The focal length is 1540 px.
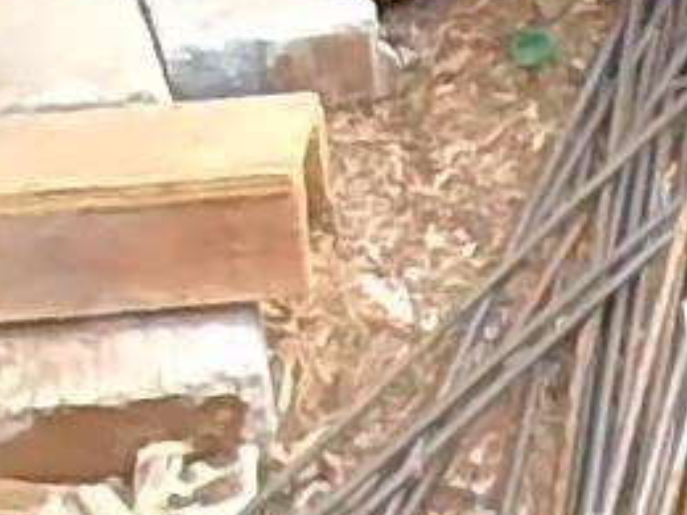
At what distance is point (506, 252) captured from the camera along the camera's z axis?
964mm

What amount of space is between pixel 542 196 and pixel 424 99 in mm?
145

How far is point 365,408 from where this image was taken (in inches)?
35.62

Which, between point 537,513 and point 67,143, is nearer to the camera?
point 537,513

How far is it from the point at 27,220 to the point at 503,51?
0.426 m

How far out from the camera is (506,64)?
112.6 centimetres

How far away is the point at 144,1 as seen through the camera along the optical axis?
113.7cm

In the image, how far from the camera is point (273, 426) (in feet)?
2.903

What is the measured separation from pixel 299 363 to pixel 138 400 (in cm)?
12.9

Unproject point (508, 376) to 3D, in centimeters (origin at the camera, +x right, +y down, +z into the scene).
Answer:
(9.4, 6.8, 87.7)

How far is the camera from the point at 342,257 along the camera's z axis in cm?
100.7

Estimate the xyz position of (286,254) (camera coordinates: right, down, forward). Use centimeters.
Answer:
(-3.1, -0.2, 85.0)

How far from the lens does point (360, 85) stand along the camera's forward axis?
1112 mm

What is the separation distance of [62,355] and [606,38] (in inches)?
18.87

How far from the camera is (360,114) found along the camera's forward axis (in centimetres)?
110.5

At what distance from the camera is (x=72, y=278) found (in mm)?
867

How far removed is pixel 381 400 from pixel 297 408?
5.4 centimetres

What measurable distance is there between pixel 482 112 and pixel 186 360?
343 millimetres

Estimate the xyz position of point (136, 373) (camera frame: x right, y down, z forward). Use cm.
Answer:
(-11.2, 6.3, 85.2)
